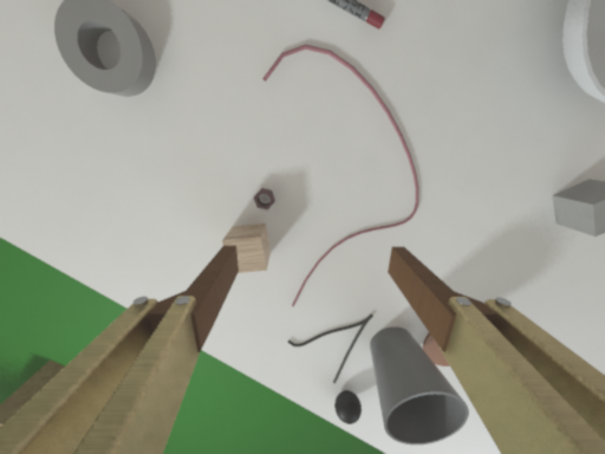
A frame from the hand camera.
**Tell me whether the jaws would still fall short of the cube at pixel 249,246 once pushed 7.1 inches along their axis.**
no

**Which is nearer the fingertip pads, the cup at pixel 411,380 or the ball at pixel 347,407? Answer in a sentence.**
Among the cup at pixel 411,380 and the ball at pixel 347,407, the end effector's fingertips are closer to the cup.

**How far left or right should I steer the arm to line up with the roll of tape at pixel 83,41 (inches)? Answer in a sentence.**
To line the gripper up with the roll of tape at pixel 83,41, it needs to move 7 inches left.

